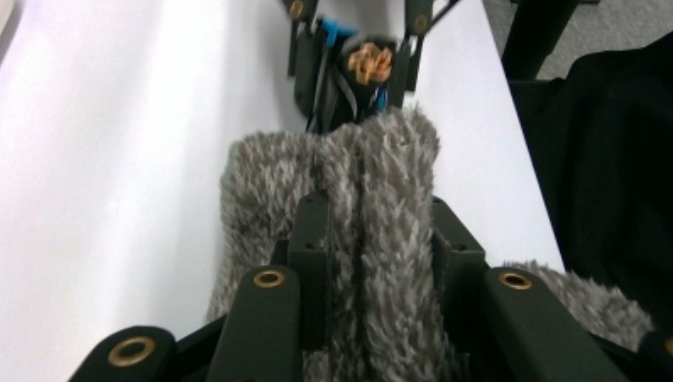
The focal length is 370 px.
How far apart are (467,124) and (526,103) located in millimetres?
172

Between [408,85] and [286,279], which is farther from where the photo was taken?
[408,85]

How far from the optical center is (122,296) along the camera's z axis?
0.172 m

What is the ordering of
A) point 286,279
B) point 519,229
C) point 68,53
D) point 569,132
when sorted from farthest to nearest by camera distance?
point 569,132 > point 68,53 > point 519,229 > point 286,279

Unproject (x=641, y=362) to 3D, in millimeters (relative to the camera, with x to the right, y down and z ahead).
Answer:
(47, 26, 56)

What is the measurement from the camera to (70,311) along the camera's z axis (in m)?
0.169

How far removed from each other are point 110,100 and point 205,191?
0.082 meters

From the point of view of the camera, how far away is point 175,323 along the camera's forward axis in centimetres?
16.8

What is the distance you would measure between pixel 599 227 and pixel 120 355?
1.030 feet

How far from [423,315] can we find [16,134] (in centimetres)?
23.8

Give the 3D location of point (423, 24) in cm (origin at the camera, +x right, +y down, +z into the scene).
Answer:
(3.8, -7.3, 16.1)

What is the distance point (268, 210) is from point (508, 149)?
16.1 centimetres

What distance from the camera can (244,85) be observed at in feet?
0.714

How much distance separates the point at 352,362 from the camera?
0.082 m

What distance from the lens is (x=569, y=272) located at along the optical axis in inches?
10.51

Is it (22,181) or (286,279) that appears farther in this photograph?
(22,181)

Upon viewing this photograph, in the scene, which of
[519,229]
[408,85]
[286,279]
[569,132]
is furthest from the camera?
[569,132]

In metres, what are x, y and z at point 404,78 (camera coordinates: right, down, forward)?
(0.030, -0.049, 0.161)

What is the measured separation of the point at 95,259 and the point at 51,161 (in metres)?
0.063

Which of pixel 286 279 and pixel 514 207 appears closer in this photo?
pixel 286 279

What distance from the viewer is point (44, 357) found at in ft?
0.529

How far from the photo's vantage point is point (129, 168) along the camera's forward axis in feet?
0.643

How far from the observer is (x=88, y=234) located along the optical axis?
0.598 feet
